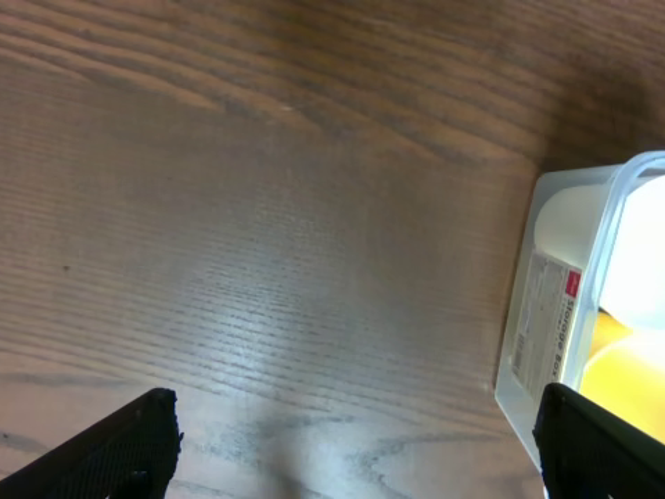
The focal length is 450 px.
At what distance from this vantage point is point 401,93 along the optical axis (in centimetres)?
27.0

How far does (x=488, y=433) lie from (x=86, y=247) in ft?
0.972

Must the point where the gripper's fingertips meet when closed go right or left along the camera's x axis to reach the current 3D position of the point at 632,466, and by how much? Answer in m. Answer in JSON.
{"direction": "right", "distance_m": 0.040}

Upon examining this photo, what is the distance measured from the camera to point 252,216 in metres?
0.280

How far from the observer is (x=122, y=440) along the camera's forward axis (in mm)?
75

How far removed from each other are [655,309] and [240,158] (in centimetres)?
24.0

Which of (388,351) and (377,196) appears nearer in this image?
(377,196)

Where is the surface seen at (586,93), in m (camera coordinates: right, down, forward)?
(0.160, -0.098, 0.275)

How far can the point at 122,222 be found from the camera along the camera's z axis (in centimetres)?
27.7

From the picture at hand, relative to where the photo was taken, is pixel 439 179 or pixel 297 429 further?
pixel 297 429

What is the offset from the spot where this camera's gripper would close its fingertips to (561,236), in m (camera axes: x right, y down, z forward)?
(0.122, -0.041, 0.143)

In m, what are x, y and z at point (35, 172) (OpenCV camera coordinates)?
(-0.175, -0.045, 0.269)

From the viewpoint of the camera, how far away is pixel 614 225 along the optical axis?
19.5cm

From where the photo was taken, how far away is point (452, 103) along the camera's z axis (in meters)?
0.273

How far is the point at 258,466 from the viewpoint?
313 mm

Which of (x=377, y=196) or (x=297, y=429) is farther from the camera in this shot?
(x=297, y=429)

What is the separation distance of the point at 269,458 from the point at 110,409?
0.363ft

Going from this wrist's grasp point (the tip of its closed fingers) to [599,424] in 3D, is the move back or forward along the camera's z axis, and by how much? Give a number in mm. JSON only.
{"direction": "back", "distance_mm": 23}

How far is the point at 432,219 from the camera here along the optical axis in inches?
11.26

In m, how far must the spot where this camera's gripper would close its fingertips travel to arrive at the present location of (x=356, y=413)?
0.229

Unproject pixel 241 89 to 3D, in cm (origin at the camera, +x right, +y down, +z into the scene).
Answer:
(-5.3, -9.4, 26.6)

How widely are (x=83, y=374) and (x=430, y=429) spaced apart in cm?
23.5

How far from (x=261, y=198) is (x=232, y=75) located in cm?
7.3

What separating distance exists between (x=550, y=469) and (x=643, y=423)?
0.205 metres

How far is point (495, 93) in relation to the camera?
273 mm
